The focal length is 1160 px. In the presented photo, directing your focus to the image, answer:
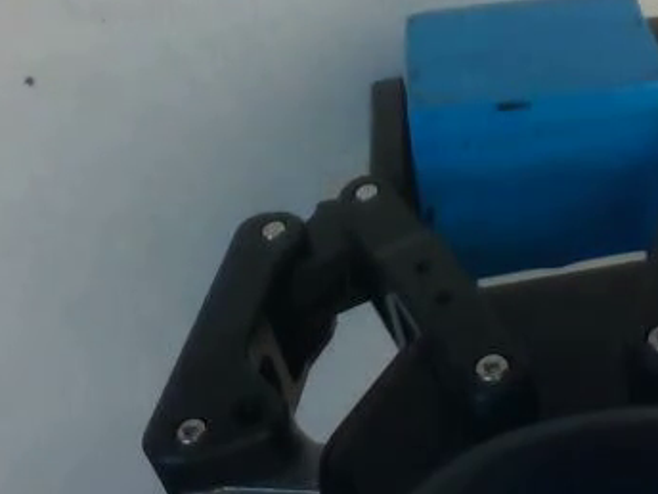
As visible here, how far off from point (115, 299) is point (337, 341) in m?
0.073

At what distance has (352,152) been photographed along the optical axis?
34.3 centimetres

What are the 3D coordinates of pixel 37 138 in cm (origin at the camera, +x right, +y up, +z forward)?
(-8.6, 3.2, 34.9)

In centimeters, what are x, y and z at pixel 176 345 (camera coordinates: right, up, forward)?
(-5.0, -3.3, 38.7)

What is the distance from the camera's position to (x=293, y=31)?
32.4 centimetres

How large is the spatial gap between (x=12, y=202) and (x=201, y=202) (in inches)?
2.30

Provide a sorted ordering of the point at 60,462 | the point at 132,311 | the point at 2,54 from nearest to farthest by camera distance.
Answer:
the point at 2,54, the point at 132,311, the point at 60,462

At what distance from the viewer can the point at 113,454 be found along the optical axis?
0.415 meters

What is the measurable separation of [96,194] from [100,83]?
37 mm

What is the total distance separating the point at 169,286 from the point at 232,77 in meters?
0.077

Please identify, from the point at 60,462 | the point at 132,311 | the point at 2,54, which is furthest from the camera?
the point at 60,462

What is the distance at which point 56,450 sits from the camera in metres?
0.416

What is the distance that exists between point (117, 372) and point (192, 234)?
0.063m

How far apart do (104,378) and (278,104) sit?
0.121 metres

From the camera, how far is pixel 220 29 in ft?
1.068

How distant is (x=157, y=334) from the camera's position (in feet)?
1.262

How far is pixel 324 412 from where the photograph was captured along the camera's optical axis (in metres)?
0.397

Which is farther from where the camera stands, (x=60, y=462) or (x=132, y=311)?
(x=60, y=462)

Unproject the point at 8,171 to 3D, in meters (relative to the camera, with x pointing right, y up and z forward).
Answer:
(-0.096, 0.023, 0.356)

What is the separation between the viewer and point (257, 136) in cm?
34.3

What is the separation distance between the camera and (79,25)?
0.328m
